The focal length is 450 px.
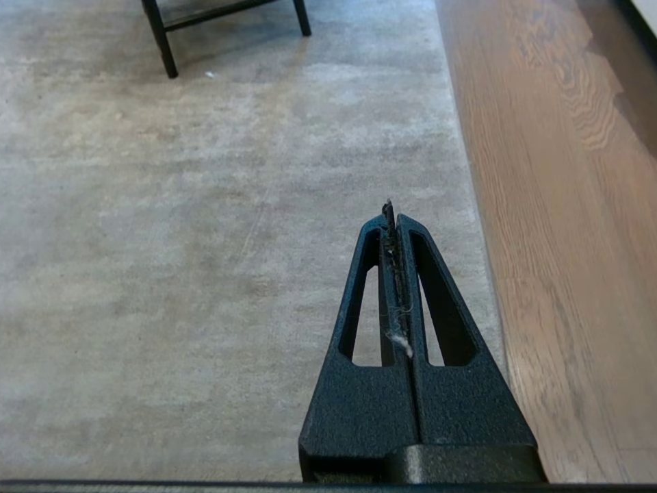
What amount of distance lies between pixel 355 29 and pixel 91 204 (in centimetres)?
87.1

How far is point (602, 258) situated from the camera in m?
0.81

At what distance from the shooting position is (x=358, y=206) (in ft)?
3.07

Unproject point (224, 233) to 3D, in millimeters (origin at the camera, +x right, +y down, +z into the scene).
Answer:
(-215, -26, 934)

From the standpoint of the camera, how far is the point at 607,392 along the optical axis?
68.1 centimetres

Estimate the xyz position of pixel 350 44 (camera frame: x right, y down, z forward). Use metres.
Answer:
(0.063, -0.577, 1.271)

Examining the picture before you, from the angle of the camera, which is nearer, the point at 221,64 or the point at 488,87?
the point at 488,87

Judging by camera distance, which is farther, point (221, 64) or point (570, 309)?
point (221, 64)

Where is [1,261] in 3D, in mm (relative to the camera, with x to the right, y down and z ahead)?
(-673, 32, 948)

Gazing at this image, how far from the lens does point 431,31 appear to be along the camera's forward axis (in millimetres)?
1277

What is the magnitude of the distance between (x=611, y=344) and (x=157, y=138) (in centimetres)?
107.7

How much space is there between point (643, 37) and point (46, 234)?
5.270 feet

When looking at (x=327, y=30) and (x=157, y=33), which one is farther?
(x=327, y=30)

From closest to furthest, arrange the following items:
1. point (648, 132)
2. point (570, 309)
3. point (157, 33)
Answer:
1. point (570, 309)
2. point (648, 132)
3. point (157, 33)

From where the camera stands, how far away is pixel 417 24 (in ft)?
4.28

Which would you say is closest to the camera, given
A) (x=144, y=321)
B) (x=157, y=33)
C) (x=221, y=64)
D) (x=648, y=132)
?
(x=144, y=321)

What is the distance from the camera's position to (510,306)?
782mm

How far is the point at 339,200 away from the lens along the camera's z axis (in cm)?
95.2

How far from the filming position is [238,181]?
3.315 ft

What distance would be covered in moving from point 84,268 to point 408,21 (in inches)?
43.25

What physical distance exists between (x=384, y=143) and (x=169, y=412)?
2.342ft

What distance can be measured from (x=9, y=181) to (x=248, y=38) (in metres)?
0.73

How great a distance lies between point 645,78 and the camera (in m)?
1.09
